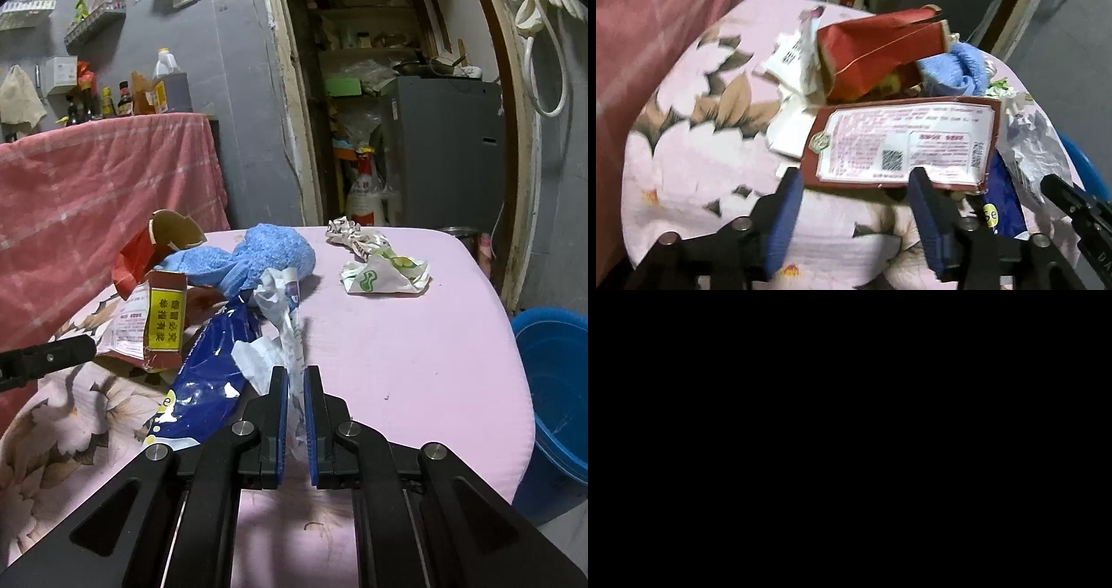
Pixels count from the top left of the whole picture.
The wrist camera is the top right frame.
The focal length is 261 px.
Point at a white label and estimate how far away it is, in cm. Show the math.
Pixel: (903, 144)
Opposite edges: (901, 183), (904, 104)
Size in the image = √((904 - 901)² + (183 - 104)²) = 79 px
Actual size ≈ 4.4 cm
Distance from the camera = focal length · actual size / size in the image = 261 · 4.4 / 79 = 14.5 cm
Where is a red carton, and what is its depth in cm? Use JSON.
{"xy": [878, 50], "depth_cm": 14.3}
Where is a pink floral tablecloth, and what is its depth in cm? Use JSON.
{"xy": [690, 160], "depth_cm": 13.0}
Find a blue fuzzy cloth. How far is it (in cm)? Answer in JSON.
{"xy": [962, 68], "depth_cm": 21.3}
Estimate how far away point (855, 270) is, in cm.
12.8
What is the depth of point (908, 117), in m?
0.14
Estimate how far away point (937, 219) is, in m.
0.08
